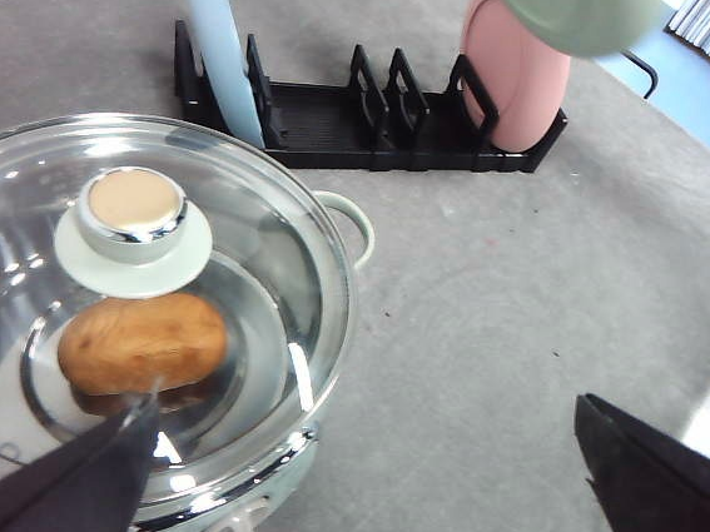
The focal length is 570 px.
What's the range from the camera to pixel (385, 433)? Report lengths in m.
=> 0.442 metres
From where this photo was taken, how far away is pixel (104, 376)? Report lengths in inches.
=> 13.0 inches
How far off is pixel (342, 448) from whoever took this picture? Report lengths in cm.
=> 42.6 centimetres
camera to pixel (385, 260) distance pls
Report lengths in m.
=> 0.550 metres
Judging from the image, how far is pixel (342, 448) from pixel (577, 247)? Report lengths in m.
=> 0.372 metres
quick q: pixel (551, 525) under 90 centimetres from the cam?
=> yep
